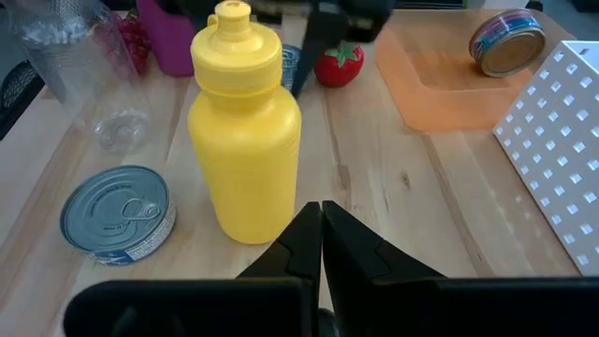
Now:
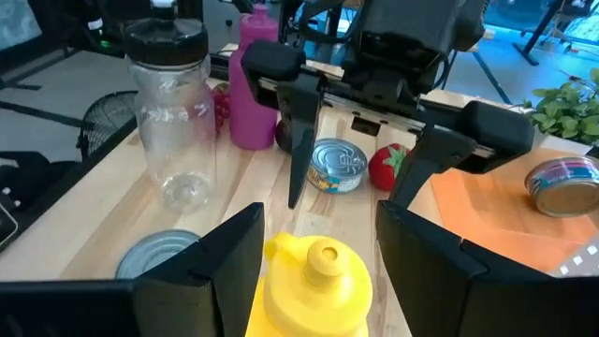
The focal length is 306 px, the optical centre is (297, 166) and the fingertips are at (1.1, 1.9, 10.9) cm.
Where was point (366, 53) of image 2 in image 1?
out of view
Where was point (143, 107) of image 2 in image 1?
[23, 29]
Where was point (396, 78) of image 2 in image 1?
out of view
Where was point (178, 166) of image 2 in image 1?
[106, 111]
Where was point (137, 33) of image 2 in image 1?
out of view
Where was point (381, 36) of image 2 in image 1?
out of view
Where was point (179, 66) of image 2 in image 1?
out of view
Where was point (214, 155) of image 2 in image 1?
[145, 92]
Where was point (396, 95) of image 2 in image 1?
out of view
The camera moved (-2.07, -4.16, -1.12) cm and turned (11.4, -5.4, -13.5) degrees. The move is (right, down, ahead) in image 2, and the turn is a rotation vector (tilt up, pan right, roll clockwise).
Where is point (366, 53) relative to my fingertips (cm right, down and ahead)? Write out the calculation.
In image 1: out of view, so can't triangulate
Estimated depth ≈ 18.9 cm
Right of the camera = (x - centre x) * depth / focal length = (366 - 297) * 18.9 / 306 = 4.3 cm
Down from the camera = (y - centre y) * depth / focal length = (53 - 166) * 18.9 / 306 = -7.0 cm
From the fingertips = (right, down, depth) - fingertips = (4.3, -7.0, 18.9) - (1.1, 1.9, 10.9) = (3.2, -8.9, 8.0) cm
Would closing now pinch that exact spot? no
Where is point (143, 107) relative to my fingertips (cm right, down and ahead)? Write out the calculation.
In image 1: (23, 29)
Lens distortion: small
Corrected for the turn = (23, 29) rotated by (-11.4, 5.4, 13.5) degrees = (115, 56)
Shift in y = 56 - 107 = -51 px
Pixels from centre = 56 - 166 = -110 px
Depth = (focal length * move down - pixels from centre * move ahead) / shift = (306 * (-4.16) - (-110) * (-1.12)) / (-51) = (-1272.96 - 123.2) / (-51) = -1396.16 / (-51) = 27.4 cm
Right of the camera ≈ -14.0 cm
Down from the camera ≈ -5.3 cm
From the fingertips = (right, down, depth) - fingertips = (-14.0, -5.3, 27.4) - (1.1, 1.9, 10.9) = (-15.1, -7.2, 16.5) cm
Would closing now pinch that exact spot? no
